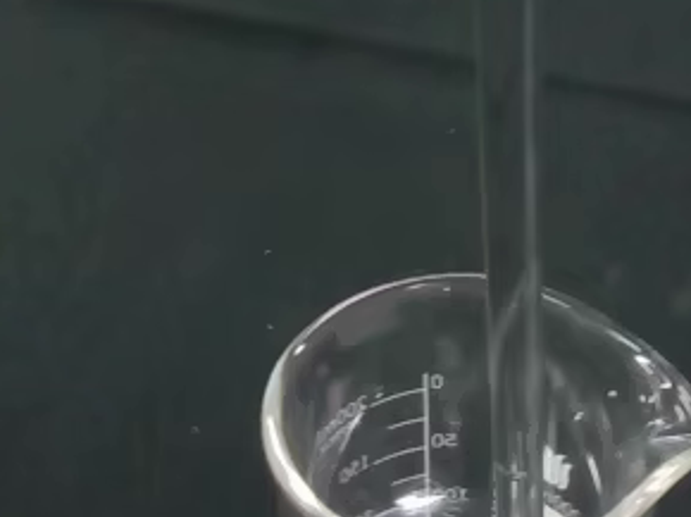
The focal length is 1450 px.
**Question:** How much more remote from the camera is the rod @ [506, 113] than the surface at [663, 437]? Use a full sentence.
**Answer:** The rod @ [506, 113] sits deeper in the scene than the surface at [663, 437], by 22.1 centimeters.

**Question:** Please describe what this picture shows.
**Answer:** The picture shows a clear beaker with white graduation markings and a transparent upright rod or tube extending into or in front of it, against a dark background.

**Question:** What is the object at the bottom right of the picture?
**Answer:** It is a transparent beaker with white graduation markings.

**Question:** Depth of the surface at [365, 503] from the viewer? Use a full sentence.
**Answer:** The surface at [365, 503] appears at a camera distance of 29.8 centimeters.

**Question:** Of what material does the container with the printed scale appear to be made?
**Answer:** It appears to be made of clear glass.

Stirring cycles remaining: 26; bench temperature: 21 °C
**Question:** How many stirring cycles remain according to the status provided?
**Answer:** There are 26 stirring cycles remaining.

